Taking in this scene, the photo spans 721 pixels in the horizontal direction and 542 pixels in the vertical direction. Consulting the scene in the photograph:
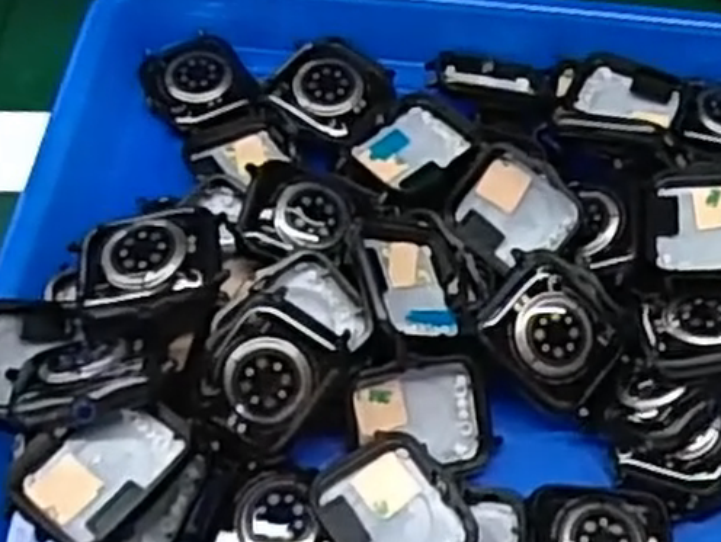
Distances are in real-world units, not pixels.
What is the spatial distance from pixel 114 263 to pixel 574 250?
144 mm

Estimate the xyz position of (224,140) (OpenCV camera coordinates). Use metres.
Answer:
(-0.049, -0.047, 0.378)

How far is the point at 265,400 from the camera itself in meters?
0.30

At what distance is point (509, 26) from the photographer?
16.54 inches

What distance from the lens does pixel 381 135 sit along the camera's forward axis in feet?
1.19

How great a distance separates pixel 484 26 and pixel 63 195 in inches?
7.12

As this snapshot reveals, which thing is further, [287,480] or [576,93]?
[576,93]

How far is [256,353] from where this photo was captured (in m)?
0.30

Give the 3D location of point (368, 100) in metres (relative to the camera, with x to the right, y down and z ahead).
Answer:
(0.003, -0.061, 0.369)

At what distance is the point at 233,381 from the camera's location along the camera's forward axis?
30.0 centimetres

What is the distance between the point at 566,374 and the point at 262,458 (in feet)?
0.30

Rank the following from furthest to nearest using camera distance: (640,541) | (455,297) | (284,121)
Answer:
(284,121) → (455,297) → (640,541)

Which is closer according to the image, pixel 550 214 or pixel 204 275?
pixel 204 275

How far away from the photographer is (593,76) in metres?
0.39

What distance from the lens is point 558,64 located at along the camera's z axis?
1.281 ft

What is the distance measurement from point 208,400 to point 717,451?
5.85 inches

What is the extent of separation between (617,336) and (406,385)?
0.07 m

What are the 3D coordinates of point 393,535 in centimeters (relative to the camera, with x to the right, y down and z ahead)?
(1.0, 7.3, 29.5)

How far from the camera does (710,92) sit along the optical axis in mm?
381

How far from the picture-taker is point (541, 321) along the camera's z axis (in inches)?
12.23

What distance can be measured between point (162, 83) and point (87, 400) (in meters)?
0.14

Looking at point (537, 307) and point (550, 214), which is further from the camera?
point (550, 214)

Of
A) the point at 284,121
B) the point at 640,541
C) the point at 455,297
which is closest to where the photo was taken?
the point at 640,541
